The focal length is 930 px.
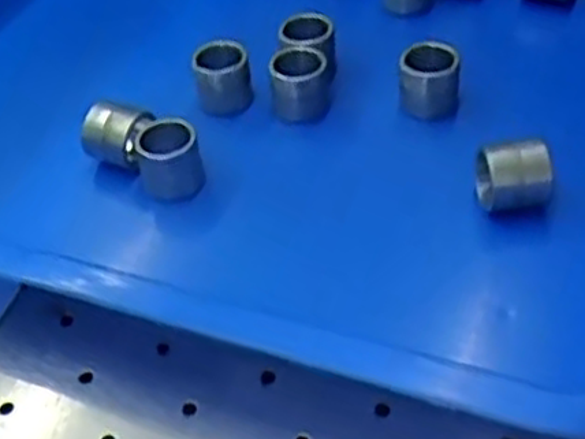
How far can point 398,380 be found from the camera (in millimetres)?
266

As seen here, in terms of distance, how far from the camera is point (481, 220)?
35.6cm

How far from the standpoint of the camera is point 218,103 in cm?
40.6

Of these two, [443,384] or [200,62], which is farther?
[200,62]

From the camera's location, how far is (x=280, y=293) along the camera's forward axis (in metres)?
0.36

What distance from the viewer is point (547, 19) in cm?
45.9

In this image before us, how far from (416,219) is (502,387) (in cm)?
11.5

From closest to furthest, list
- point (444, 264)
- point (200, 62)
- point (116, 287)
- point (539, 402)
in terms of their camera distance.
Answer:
point (539, 402) < point (116, 287) < point (444, 264) < point (200, 62)

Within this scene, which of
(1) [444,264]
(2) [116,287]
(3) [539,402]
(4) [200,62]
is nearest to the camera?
(3) [539,402]

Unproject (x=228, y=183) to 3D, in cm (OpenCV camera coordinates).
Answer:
(-2.7, -1.5, 38.7)

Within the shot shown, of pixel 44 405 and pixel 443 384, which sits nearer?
pixel 443 384

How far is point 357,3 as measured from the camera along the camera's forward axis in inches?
18.56

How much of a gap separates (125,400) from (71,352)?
31 millimetres

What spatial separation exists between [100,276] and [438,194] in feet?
0.47

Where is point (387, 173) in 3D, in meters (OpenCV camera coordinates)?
(0.039, -0.019, 0.381)

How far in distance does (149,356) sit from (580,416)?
0.479 feet

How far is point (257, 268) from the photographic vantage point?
36.7 cm

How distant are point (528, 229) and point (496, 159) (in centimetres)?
3.1

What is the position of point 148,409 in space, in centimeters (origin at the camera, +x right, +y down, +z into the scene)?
(-4.8, 6.3, 30.9)

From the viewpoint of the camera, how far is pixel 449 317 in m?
0.33

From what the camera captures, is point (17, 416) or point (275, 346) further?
point (17, 416)

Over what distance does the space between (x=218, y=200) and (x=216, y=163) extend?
1.8cm

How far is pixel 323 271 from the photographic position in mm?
359
